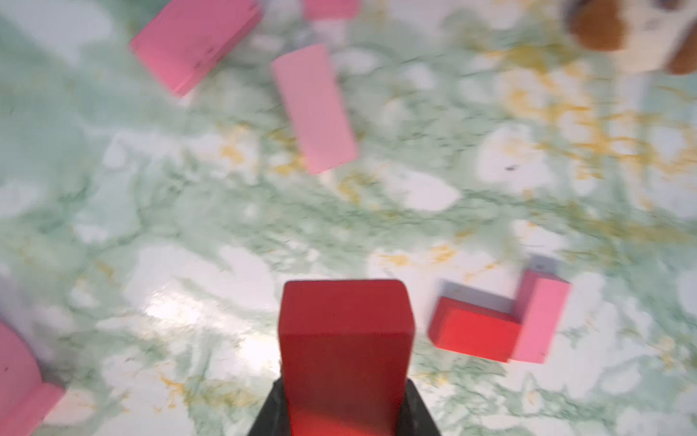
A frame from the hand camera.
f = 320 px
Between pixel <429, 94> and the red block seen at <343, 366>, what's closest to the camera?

red block seen at <343, 366>

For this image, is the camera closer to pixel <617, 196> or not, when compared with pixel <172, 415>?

No

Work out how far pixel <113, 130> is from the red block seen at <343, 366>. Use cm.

17.0

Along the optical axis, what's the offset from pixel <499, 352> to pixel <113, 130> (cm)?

-7.1

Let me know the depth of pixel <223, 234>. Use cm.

18.8

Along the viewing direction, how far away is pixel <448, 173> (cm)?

21.2

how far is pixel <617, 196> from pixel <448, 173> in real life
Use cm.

14.5

